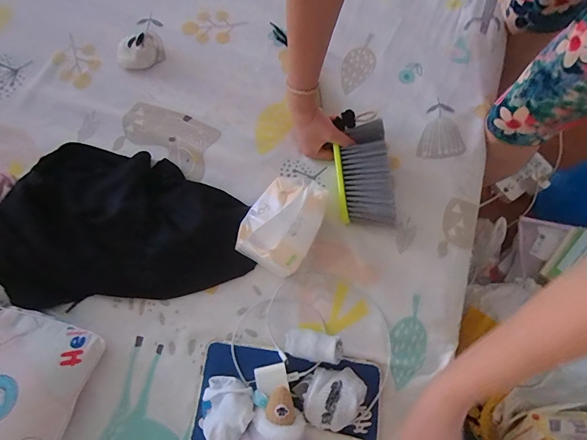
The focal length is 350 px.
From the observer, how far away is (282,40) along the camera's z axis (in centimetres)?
69.5

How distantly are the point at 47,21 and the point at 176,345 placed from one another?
0.633 meters

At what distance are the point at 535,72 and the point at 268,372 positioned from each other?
0.586 m

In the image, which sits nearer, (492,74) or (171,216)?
(171,216)

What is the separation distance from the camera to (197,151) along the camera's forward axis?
0.612m

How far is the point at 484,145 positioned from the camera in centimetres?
64.1

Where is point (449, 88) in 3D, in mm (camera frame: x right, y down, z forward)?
(290, -245, 672)

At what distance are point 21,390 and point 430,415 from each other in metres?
0.486

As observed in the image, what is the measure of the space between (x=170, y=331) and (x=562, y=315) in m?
0.472

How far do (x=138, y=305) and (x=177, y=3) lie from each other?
1.956 ft

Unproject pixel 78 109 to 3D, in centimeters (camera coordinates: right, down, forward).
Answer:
(-37.5, -19.3, 61.1)

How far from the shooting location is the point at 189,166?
600 millimetres

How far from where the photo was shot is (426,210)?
59.8 cm

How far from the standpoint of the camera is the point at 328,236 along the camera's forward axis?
57.3 centimetres

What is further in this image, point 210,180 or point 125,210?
point 210,180

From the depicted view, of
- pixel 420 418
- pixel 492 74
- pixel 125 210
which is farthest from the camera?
pixel 492 74

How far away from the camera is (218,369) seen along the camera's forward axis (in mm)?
488

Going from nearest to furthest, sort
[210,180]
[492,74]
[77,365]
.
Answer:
[77,365], [210,180], [492,74]

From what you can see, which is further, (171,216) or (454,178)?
(454,178)

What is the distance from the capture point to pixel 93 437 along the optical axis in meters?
0.456

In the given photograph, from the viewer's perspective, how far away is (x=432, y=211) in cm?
59.8

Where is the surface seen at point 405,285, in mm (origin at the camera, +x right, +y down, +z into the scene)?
(175, 102, 555)

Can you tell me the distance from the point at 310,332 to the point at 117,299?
289 millimetres
